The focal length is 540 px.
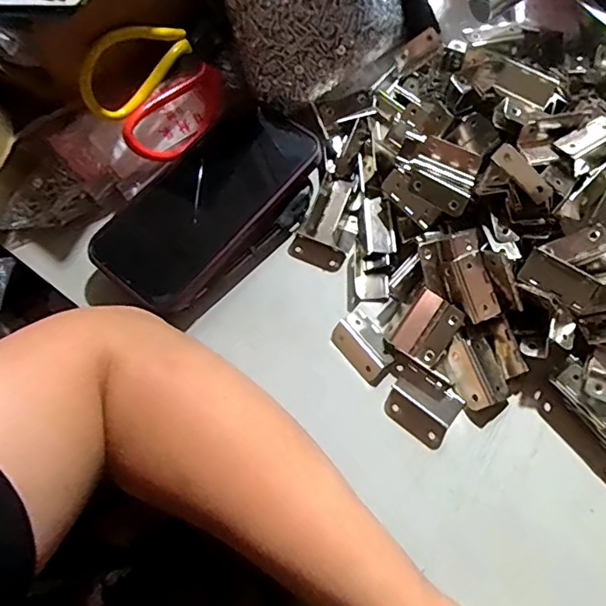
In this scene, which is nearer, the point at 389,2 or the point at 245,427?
the point at 245,427

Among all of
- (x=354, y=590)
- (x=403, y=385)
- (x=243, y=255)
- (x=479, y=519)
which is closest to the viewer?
(x=354, y=590)

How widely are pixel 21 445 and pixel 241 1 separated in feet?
0.945

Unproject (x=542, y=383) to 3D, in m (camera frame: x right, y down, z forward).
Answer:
(0.148, 0.049, 0.324)

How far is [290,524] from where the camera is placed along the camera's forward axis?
0.895 feet

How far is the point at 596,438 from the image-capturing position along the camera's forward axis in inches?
12.16

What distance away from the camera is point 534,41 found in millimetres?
370

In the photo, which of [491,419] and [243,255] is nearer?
[491,419]

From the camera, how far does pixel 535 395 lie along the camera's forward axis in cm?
32.4

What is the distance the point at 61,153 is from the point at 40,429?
0.217 m

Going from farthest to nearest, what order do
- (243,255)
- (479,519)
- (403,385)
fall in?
1. (243,255)
2. (403,385)
3. (479,519)

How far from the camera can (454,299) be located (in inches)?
13.17

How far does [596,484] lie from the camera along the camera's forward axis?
0.991 ft

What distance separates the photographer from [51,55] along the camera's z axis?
1.163ft

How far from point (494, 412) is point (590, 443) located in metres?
0.057

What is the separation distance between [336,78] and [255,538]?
31.2 centimetres

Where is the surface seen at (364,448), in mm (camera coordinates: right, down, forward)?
(38, 86, 329)

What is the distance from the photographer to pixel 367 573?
261mm

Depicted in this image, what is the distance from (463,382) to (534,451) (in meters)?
0.056

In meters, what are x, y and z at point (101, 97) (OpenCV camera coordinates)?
(-0.141, -0.146, 0.390)

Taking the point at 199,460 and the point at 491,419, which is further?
the point at 491,419

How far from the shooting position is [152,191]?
0.397 m

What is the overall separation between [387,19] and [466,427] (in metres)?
0.299
